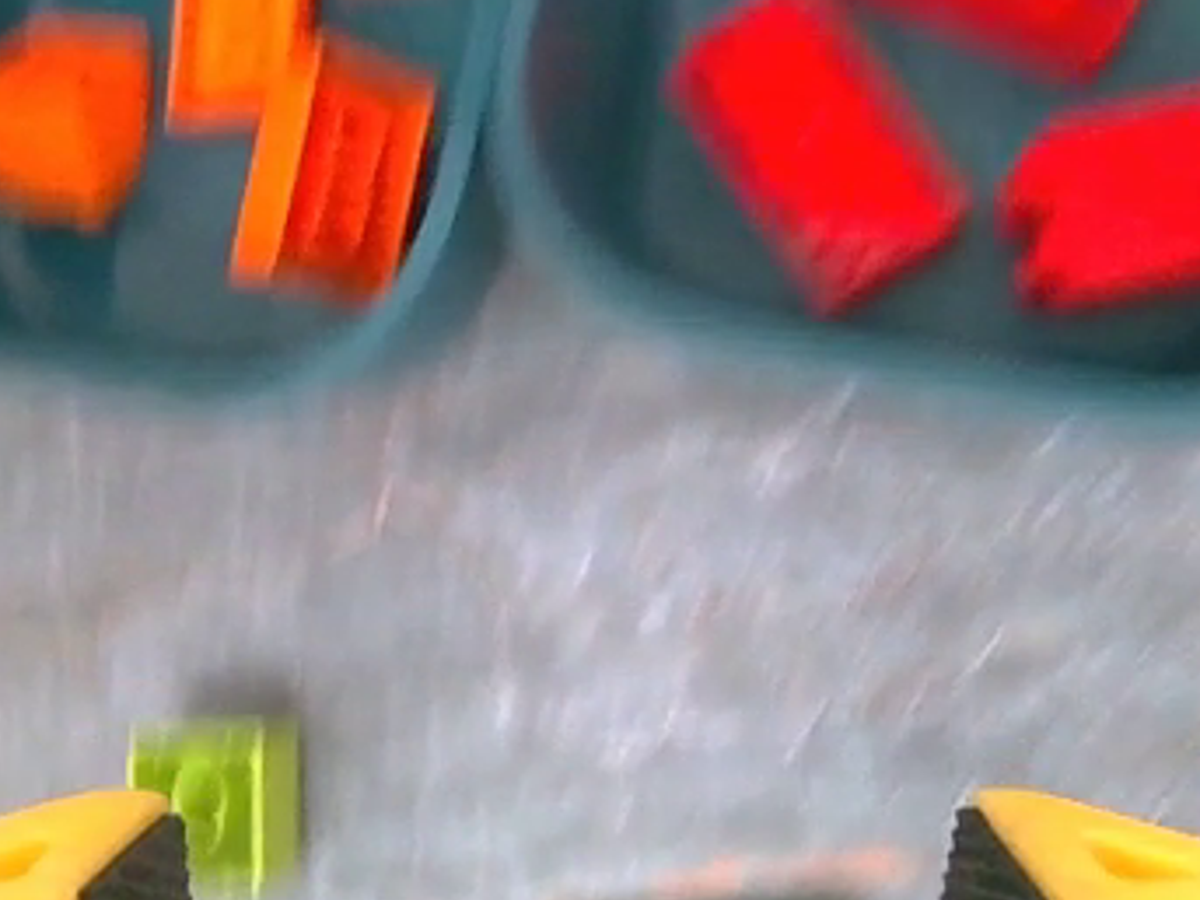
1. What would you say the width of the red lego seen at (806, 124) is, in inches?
roughly 1.5 inches
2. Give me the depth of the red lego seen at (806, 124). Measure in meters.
The red lego seen at (806, 124) sits about 0.283 meters away.
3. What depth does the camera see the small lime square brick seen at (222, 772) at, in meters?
0.295 meters.
